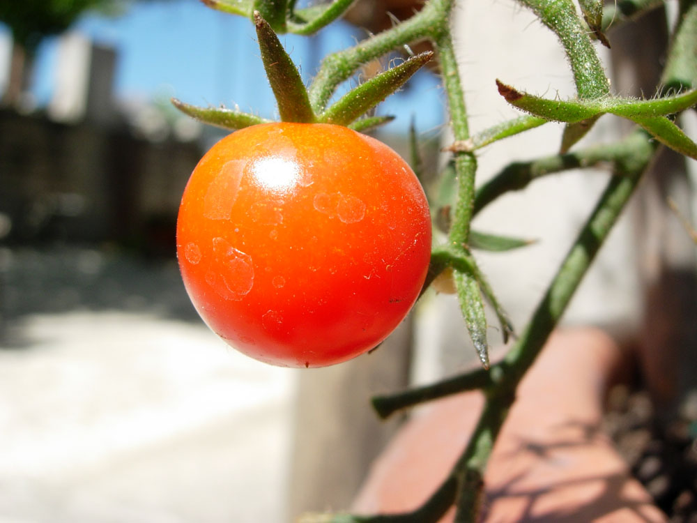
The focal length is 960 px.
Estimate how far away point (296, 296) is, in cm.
9.5
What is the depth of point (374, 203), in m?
0.095
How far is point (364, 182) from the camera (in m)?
0.095
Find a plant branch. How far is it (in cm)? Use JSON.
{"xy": [556, 165], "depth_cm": 12.8}
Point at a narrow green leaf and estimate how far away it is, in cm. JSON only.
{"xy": [373, 91], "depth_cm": 10.0}
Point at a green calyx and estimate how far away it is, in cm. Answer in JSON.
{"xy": [295, 86], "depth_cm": 9.9}
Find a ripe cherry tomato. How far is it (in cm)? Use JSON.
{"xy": [302, 242], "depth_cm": 9.4}
